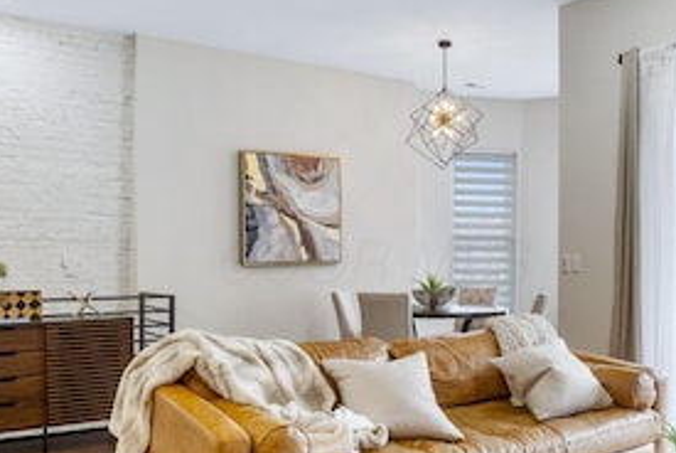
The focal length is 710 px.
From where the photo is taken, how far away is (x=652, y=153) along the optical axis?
4.21m

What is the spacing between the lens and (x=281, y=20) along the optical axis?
5.32 m

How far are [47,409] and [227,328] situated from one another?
5.66 feet

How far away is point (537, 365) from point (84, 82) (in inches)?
157

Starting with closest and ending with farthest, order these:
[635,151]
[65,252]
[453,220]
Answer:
[635,151] < [65,252] < [453,220]

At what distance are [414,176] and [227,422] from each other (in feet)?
15.8

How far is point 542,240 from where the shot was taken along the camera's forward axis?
7.70m

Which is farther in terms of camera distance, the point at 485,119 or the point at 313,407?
the point at 485,119

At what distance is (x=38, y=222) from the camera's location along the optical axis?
5257mm

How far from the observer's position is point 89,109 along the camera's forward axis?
18.1ft

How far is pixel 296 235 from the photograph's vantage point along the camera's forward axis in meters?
6.15

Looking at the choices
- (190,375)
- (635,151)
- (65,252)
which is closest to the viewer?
(190,375)

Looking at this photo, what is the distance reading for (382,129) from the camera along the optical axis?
22.4ft

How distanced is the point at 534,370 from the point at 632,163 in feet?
5.50

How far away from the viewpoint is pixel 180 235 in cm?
571

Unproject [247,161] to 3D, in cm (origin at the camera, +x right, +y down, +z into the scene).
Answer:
(-74, -53, 598)

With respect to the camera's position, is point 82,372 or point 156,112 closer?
point 82,372

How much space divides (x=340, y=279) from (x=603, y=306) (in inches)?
101

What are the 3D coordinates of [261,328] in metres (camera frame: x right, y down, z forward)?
(-0.64, 0.88, 6.06)

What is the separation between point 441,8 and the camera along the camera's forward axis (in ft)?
16.5

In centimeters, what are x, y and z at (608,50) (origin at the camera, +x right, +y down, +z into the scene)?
(179, -115, 461)

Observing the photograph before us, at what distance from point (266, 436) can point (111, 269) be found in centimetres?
356

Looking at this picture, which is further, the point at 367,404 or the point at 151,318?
the point at 151,318
